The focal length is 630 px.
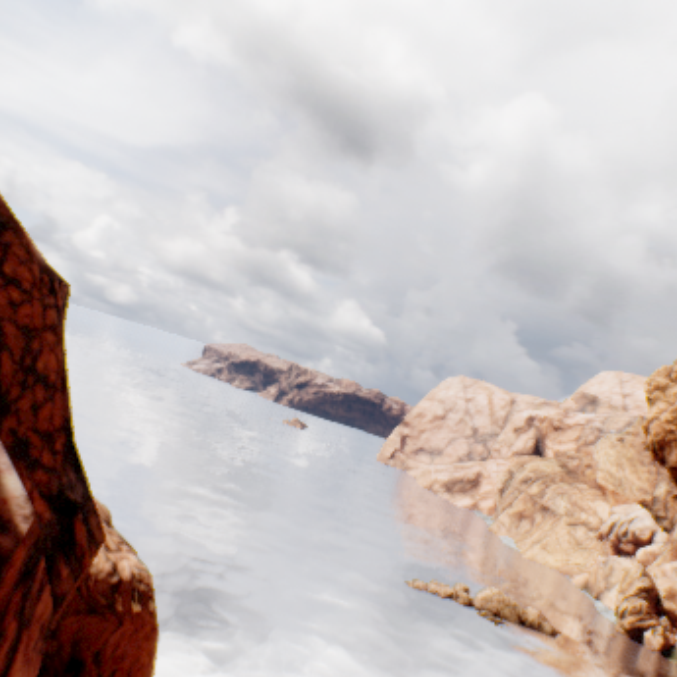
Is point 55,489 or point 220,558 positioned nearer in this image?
point 55,489

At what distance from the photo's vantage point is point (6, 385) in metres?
7.02

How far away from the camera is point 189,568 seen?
193 feet

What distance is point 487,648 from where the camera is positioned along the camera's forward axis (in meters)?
63.3

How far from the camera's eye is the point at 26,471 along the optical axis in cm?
695

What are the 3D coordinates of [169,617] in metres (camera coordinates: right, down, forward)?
(-13.08, 21.16, 48.64)

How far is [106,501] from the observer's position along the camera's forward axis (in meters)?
69.3

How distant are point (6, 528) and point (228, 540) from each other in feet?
223

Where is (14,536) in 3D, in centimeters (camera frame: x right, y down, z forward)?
(-273, 165, 523)

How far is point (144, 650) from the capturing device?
15.4 m

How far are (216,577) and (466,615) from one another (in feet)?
94.4

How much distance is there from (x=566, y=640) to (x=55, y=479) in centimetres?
7815

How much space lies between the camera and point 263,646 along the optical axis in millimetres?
49014

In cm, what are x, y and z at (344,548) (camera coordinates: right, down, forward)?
(43, 2608, 8040)

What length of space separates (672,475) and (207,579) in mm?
44827

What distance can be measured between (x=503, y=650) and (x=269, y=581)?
23.9 m

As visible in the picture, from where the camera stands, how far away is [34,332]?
25.6ft

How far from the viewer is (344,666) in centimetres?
5026

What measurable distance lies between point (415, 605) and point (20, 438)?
68.1 m
